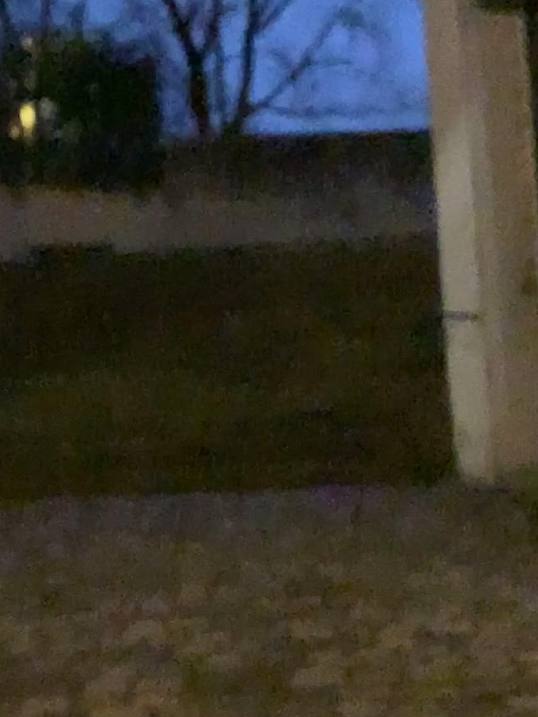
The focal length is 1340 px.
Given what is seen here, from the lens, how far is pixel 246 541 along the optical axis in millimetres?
4098

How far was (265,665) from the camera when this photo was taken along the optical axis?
8.09 ft

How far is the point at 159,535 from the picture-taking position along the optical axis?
430 cm

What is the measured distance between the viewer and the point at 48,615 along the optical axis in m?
3.03

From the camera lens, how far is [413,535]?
414 cm
